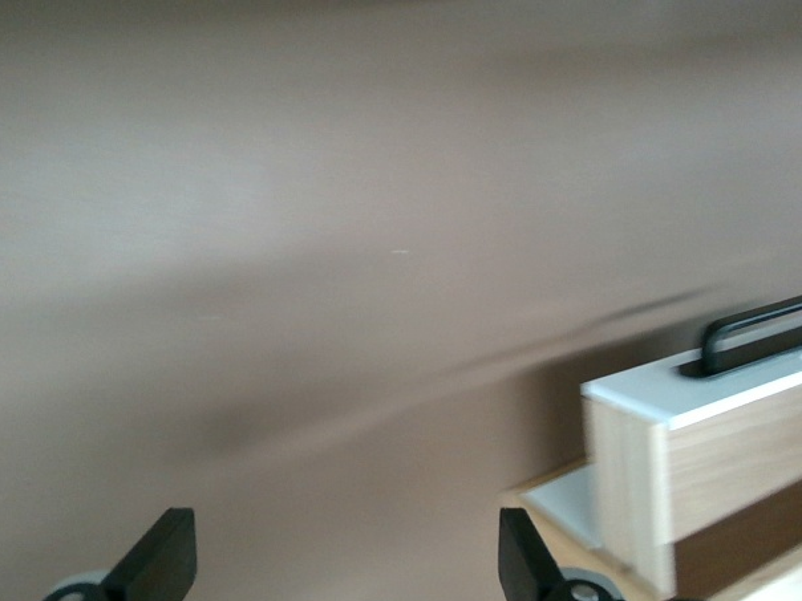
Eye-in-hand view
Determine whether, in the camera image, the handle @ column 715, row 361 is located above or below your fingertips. above
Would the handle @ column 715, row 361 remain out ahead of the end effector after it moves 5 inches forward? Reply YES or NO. YES
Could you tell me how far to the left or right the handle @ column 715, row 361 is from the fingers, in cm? right: 27.4 centimeters
